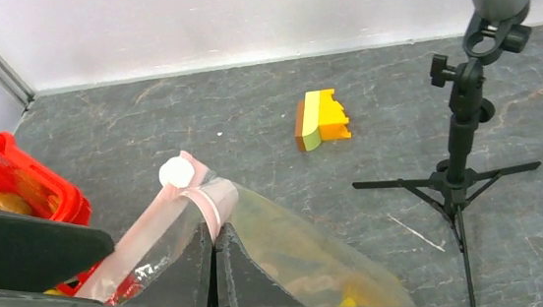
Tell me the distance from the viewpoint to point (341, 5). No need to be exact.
657 mm
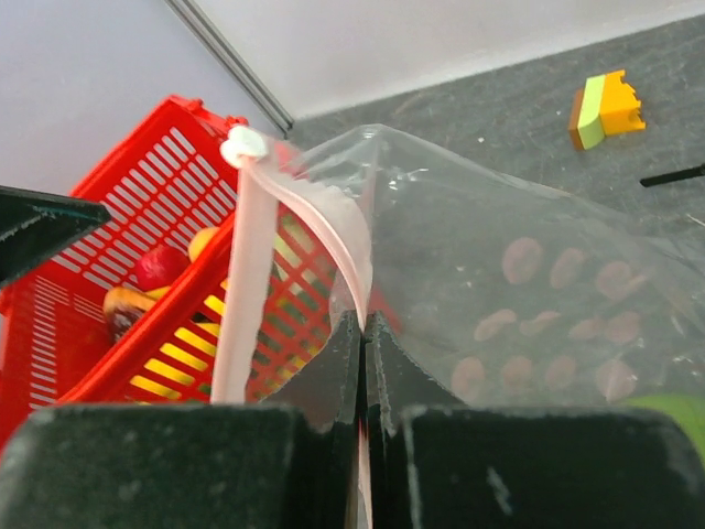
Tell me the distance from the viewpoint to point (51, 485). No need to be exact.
31 mm
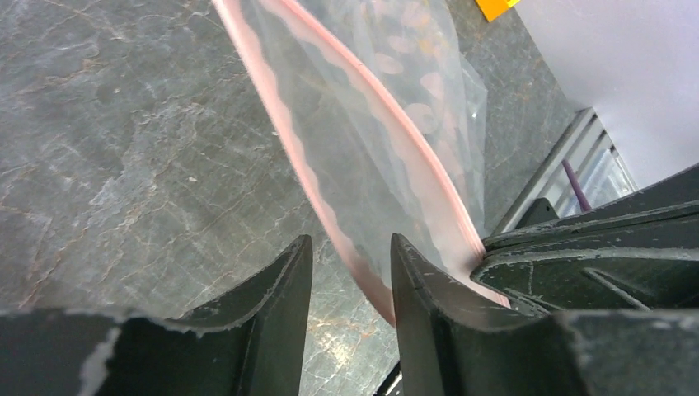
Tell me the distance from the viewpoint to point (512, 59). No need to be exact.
455 mm
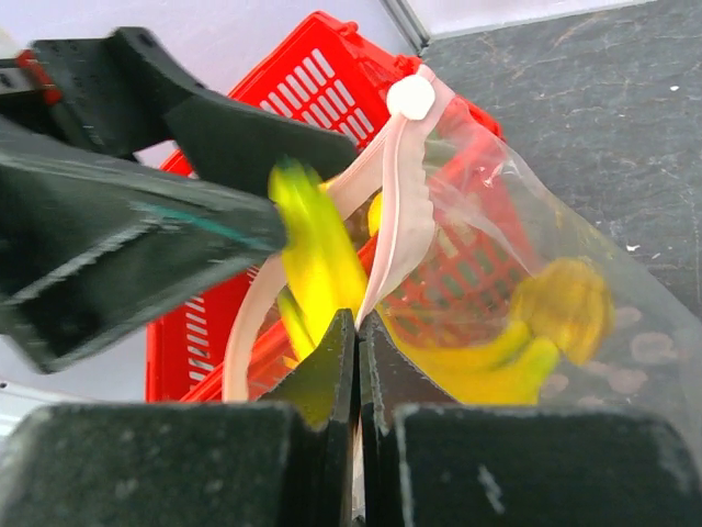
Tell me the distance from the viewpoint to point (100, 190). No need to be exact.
128 mm
